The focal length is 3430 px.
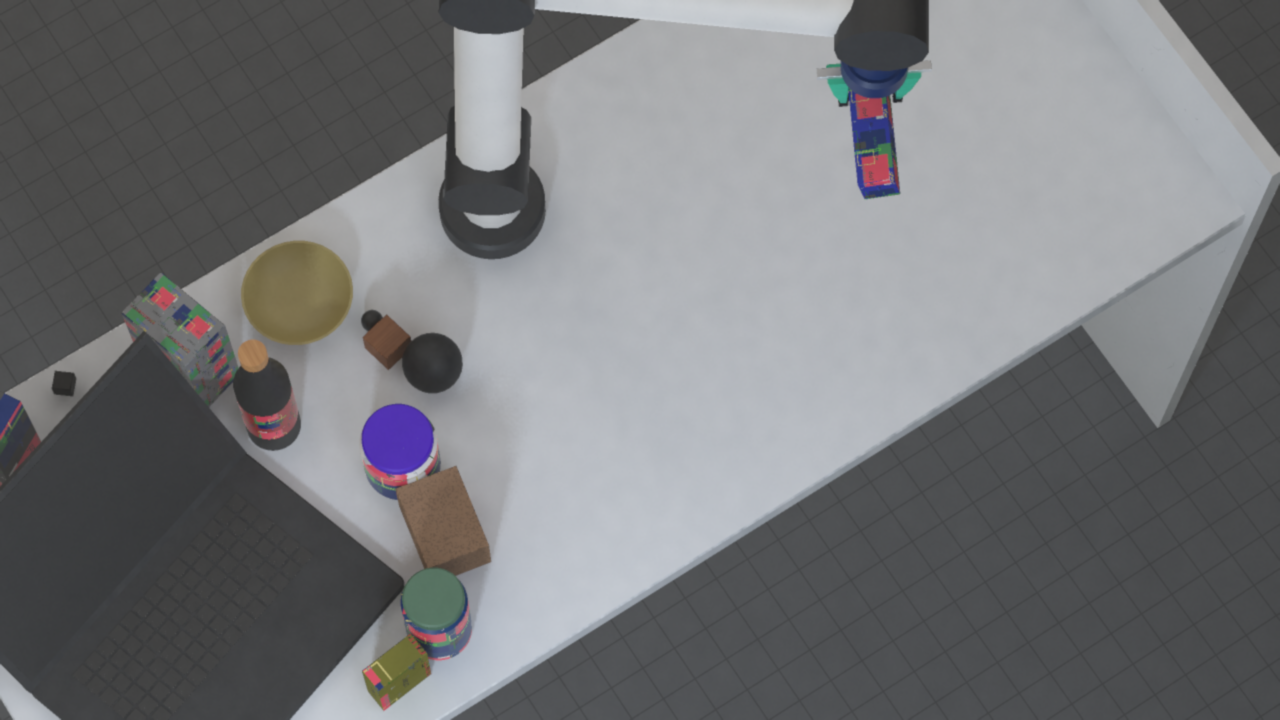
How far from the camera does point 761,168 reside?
386.6cm

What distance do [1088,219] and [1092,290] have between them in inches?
3.36

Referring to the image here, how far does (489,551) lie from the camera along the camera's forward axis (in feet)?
12.04

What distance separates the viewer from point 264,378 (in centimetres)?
358.0

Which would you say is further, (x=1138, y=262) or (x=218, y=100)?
(x=218, y=100)

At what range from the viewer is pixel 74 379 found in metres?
3.77

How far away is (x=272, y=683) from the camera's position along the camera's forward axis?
3.65m

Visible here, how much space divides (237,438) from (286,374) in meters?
0.16

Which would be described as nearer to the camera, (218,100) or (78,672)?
(78,672)

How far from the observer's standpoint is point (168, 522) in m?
3.69

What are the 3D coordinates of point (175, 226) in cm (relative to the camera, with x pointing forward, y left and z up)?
(461.9, 62.6, 18.0)

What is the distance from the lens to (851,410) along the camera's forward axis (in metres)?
3.77

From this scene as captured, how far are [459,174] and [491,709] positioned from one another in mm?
979

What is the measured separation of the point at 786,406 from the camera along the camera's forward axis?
148.43 inches

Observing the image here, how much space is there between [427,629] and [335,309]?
42.7 centimetres

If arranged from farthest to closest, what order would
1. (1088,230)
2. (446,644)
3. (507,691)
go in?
1. (507,691)
2. (1088,230)
3. (446,644)

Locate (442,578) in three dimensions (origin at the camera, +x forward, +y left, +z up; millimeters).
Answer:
(3568, 206, -228)

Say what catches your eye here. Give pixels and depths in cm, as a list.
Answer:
- block (386, 342): 375.4 cm
